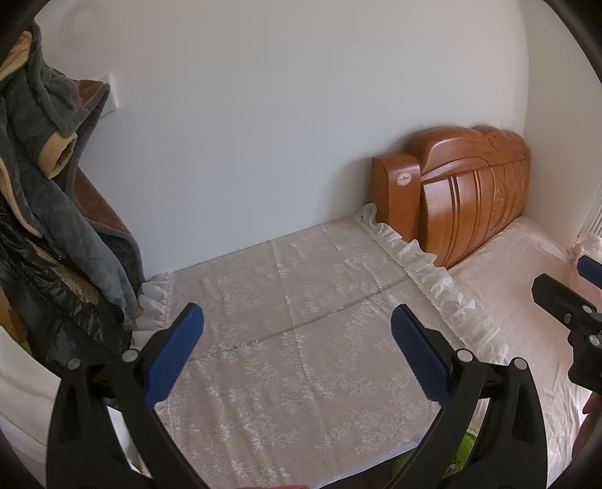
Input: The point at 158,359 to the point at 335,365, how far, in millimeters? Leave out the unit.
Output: 369
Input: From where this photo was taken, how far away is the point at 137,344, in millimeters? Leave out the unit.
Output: 409
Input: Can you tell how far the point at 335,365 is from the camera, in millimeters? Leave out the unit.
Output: 370
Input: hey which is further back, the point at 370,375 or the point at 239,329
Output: point at 239,329
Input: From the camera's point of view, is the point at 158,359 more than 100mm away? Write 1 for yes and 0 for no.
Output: 0
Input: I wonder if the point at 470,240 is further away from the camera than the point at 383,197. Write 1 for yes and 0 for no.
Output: 1
